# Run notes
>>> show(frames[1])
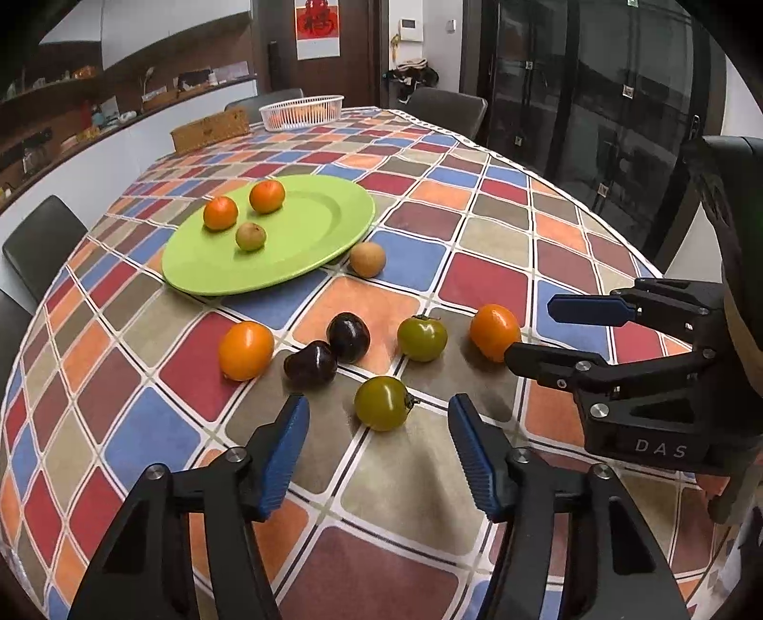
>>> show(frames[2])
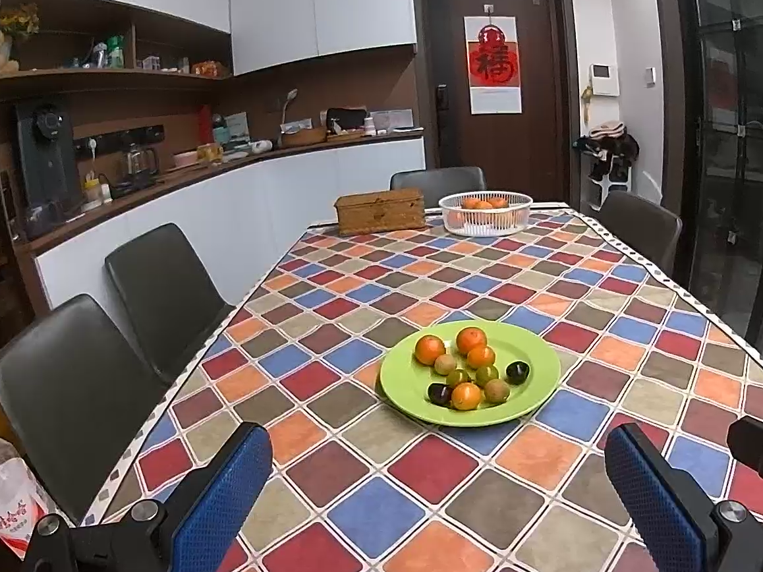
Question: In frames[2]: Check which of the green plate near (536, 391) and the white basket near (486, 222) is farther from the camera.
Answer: The white basket

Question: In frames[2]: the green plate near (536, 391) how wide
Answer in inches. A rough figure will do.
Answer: Approx. 9 inches

